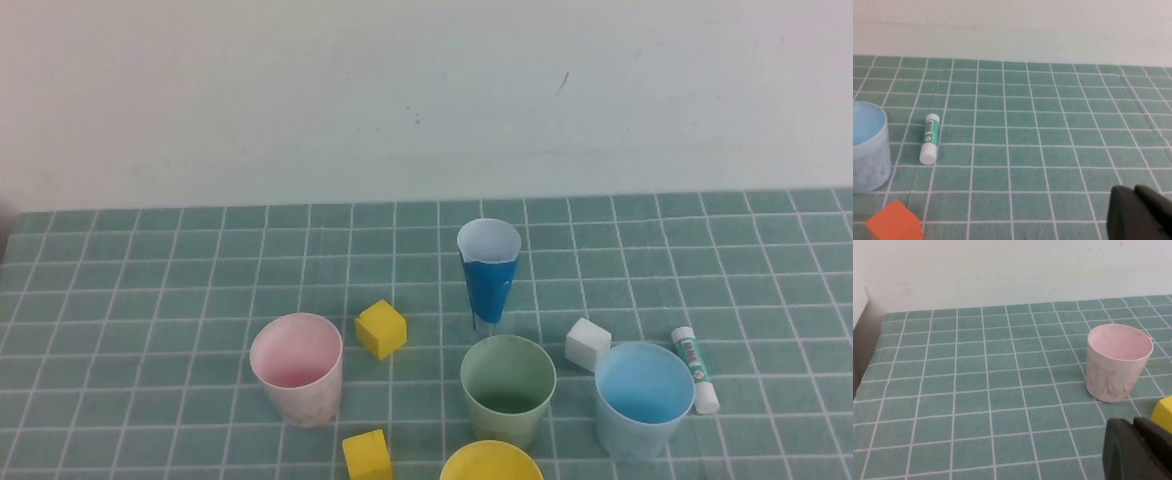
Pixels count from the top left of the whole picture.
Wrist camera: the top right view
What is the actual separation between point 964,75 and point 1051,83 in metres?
0.16

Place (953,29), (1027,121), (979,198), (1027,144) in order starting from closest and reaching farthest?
(979,198), (1027,144), (1027,121), (953,29)

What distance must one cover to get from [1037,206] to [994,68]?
0.31m

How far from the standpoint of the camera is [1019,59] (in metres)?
0.62

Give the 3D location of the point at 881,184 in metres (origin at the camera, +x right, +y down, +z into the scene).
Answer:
(-0.150, 0.071, 0.356)

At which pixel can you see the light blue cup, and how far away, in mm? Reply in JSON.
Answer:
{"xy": [868, 150], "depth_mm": 306}

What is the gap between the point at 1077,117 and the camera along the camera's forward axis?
49.2 cm

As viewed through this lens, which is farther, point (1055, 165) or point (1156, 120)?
point (1156, 120)

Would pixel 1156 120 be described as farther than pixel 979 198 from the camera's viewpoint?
Yes

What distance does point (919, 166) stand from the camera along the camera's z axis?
1.274 ft

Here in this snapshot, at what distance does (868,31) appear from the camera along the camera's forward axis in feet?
1.85

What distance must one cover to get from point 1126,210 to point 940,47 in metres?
0.55

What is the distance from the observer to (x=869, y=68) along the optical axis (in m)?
0.55

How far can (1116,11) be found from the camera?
565 millimetres

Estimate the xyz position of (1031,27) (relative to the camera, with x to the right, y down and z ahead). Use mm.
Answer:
(44, -183, 575)

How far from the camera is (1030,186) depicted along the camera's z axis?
37.8cm

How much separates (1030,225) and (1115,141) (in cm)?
19.9

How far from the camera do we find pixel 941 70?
0.57 meters
